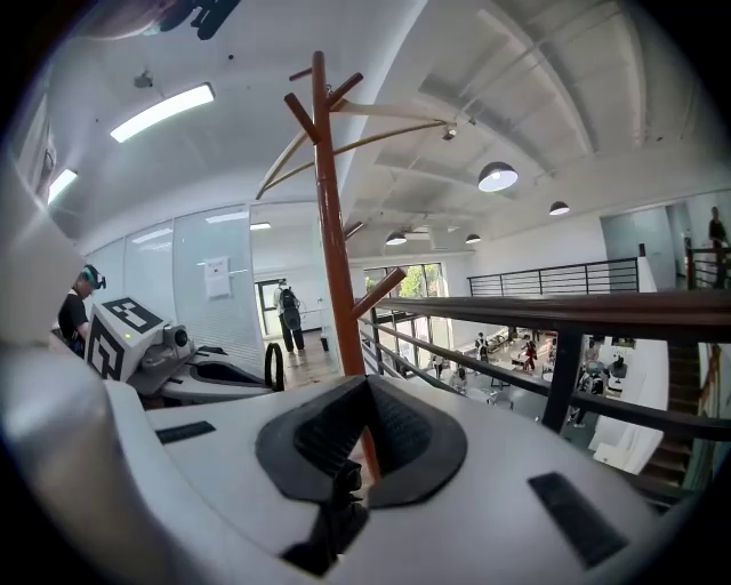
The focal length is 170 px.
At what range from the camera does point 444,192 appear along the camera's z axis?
3.876 meters

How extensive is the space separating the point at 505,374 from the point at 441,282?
6187 millimetres

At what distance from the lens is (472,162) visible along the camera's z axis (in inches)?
111.03

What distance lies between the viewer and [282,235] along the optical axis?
12.529ft

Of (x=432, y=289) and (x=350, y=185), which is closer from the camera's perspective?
(x=350, y=185)

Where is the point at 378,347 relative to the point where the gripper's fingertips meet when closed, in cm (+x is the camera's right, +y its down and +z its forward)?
(10.6, 46.0, 138.6)

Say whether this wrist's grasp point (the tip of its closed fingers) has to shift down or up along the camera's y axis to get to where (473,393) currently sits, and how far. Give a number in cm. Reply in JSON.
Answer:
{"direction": "down", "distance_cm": 241.4}

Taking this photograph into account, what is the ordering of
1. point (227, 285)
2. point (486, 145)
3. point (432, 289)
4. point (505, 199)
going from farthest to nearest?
point (432, 289), point (505, 199), point (486, 145), point (227, 285)

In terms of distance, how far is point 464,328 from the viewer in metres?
5.714

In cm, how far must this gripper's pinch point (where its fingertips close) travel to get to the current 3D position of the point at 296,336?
389.1

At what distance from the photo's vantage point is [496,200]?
404.6 cm

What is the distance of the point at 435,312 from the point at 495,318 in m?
0.275

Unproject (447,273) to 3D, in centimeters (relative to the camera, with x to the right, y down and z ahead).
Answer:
(286.2, -60.0, 587.5)

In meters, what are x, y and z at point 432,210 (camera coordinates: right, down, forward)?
(1.884, -2.315, 4.599)

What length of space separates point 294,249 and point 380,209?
2.434m

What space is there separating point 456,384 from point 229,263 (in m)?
5.071

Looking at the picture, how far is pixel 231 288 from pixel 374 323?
5.889 feet

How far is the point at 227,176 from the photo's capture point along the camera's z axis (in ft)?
5.580

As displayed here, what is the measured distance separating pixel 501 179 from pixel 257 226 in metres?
4.393

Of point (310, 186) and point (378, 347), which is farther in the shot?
point (310, 186)

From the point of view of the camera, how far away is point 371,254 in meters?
5.117

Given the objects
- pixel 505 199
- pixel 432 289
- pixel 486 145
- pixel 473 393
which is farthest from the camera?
pixel 432 289

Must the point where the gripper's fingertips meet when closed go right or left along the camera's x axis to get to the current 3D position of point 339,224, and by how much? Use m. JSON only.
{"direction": "left", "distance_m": 0.032}

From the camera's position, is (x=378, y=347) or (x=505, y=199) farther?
(x=505, y=199)

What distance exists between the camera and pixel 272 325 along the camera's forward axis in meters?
4.024

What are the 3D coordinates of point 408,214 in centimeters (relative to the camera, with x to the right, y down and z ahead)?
(116.5, -217.4, 463.3)

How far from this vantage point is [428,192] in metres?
3.865
